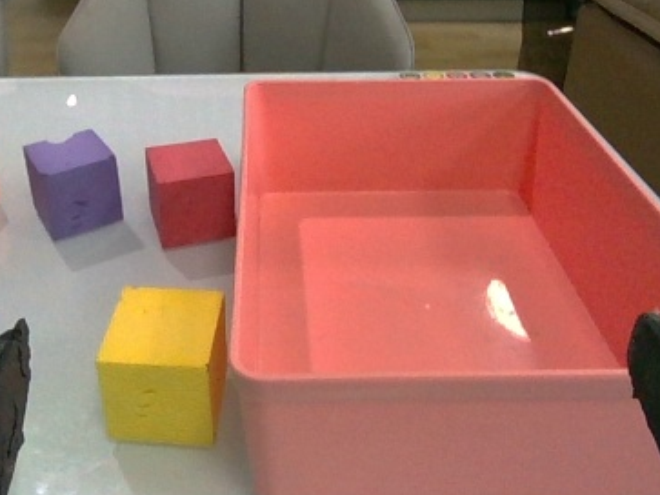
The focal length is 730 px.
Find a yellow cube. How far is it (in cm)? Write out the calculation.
Location: (164, 350)
Edges: (158, 442), (165, 289)
Span in the image = √((165 - 158)² + (442 - 289)²) = 153 px
True span ≈ 8.4 cm
Distance from the camera = focal length · true span / span in the image = 730 · 8.4 / 153 = 40.1 cm
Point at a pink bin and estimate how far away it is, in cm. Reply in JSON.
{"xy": [451, 253], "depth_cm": 54.9}
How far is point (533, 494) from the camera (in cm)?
35.2
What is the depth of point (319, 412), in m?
0.317
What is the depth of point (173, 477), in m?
0.389
